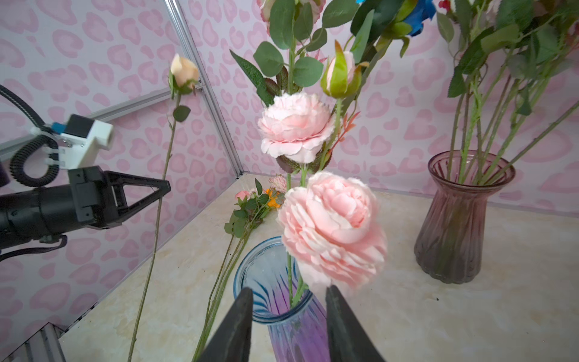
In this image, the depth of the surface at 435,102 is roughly 0.468 m.
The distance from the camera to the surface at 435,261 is 0.371 m.
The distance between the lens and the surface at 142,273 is 0.594 m.
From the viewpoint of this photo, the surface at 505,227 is 0.434 m away.
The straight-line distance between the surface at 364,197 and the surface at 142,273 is 0.708 m.
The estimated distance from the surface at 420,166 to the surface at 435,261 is 0.273 m.
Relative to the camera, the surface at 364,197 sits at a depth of 0.129 m.
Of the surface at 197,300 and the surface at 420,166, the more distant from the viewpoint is the surface at 420,166.
